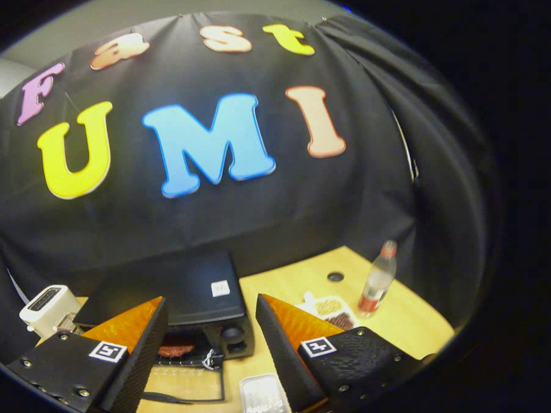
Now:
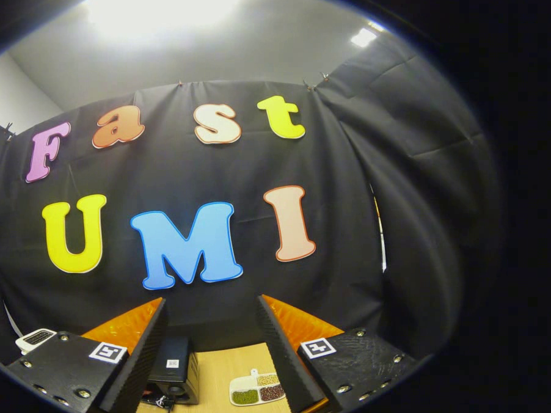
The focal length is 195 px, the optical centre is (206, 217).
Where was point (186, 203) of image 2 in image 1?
[204, 95]
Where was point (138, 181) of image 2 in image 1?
[147, 84]
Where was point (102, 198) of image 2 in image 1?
[107, 104]
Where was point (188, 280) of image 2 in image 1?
[215, 178]
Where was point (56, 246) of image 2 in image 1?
[55, 172]
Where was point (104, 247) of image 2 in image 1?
[112, 154]
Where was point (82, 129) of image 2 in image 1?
[76, 64]
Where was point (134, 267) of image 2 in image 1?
[149, 171]
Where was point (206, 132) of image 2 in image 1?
[216, 43]
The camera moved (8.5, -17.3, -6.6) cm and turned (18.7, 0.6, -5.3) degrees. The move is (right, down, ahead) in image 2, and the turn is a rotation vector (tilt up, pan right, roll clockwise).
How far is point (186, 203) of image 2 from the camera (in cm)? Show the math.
Same point in image 1: (204, 95)
Lens distortion: too large to triangulate
Depth by eye ≈ 63.2 cm
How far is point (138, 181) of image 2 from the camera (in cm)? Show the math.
Same point in image 1: (147, 84)
Lens distortion: too large to triangulate
Depth by eye ≈ 63.5 cm
